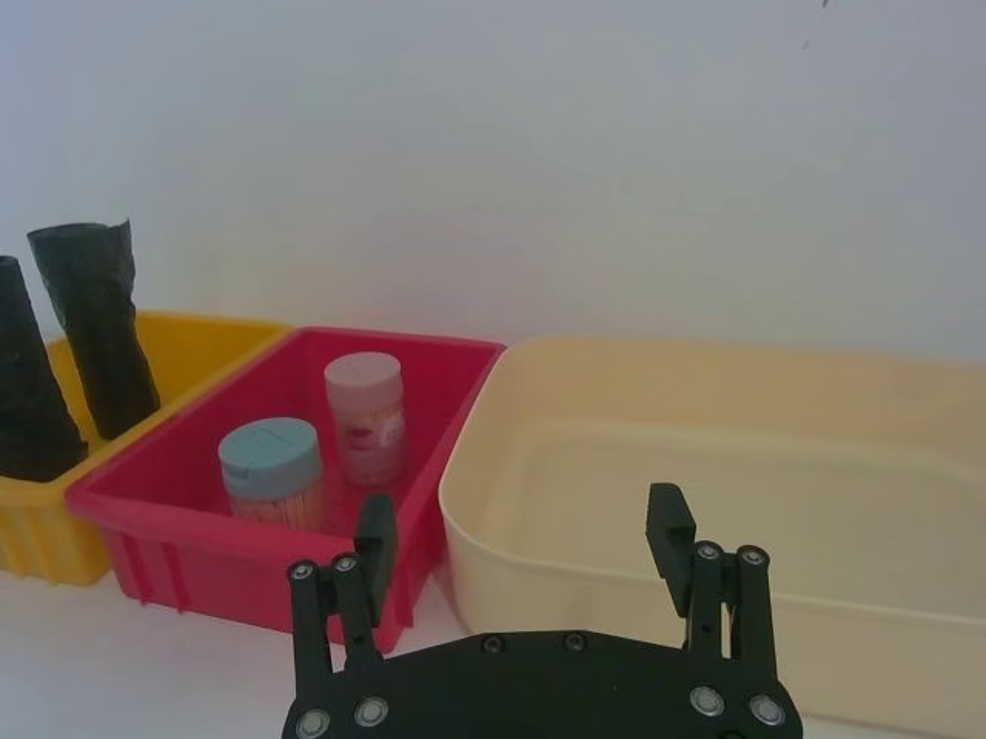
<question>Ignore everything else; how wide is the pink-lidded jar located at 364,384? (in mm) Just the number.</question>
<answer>44</answer>
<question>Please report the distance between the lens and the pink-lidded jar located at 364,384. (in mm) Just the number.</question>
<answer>380</answer>
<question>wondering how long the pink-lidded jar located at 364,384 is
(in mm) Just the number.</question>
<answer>90</answer>
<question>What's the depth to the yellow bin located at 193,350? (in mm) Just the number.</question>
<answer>537</answer>
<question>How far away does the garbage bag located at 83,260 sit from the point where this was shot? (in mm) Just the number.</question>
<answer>413</answer>
